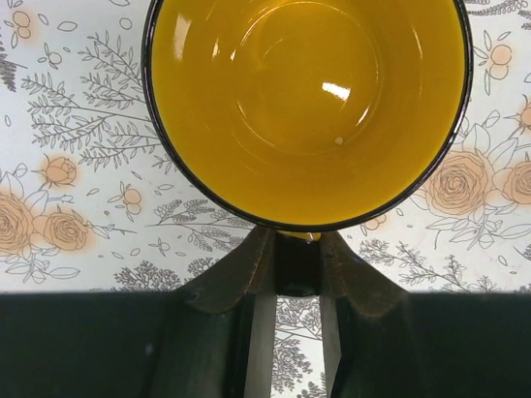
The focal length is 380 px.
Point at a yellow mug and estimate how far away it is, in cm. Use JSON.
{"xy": [306, 68], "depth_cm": 16.4}
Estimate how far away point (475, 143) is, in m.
0.210
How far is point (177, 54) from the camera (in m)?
0.112
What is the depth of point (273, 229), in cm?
11.8
